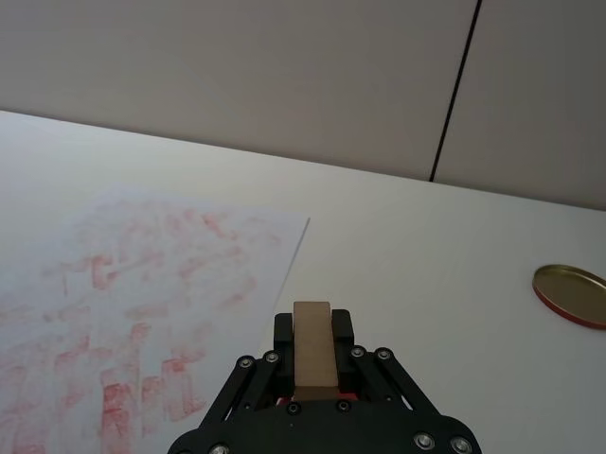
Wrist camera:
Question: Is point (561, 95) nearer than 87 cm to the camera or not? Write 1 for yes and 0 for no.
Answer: 1

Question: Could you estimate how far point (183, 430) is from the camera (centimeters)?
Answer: Point (183, 430) sits about 19.0 cm away.

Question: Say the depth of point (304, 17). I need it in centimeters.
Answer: 41.5 cm.

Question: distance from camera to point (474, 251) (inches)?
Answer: About 13.3 in.

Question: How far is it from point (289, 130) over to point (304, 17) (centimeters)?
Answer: About 13.1 cm apart.

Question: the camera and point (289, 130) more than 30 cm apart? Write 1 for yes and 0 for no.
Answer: 1

